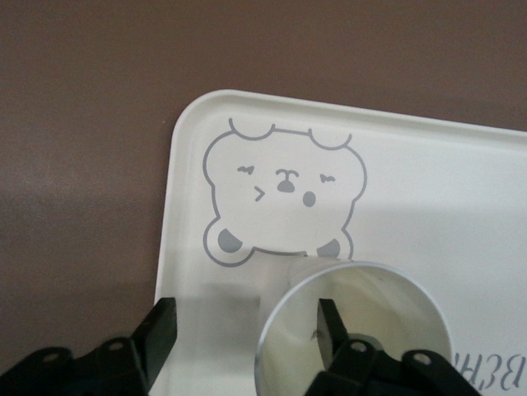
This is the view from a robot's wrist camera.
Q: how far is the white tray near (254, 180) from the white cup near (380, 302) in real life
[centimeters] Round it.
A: Roughly 10 centimeters.
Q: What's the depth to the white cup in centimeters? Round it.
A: Roughly 18 centimeters.
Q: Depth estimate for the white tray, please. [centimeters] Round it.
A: Roughly 20 centimeters.
